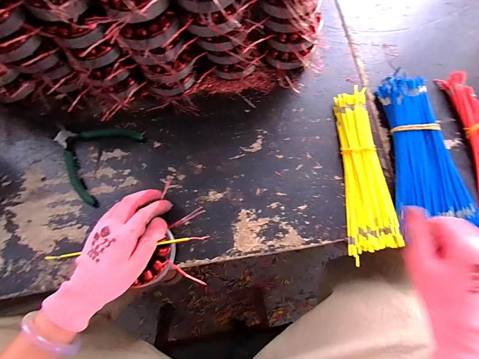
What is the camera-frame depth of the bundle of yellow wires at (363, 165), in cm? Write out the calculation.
Edge pixels: (338, 94), (376, 251)
Real size across the view ≈ 24.1 cm
Size in pixels = √((376 - 338)² + (251 - 94)²) = 162 px
Focal length ≈ 260 px
Distance = focal length · real size / size in pixels = 260 · 24.1 / 162 = 38.7 cm
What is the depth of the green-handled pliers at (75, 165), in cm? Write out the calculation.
Edge pixels: (54, 139), (144, 139)
Real size across the view ≈ 14.6 cm
Size in pixels = 144 - 54 = 90 px
Distance = focal length · real size / size in pixels = 260 · 14.6 / 90 = 42.2 cm
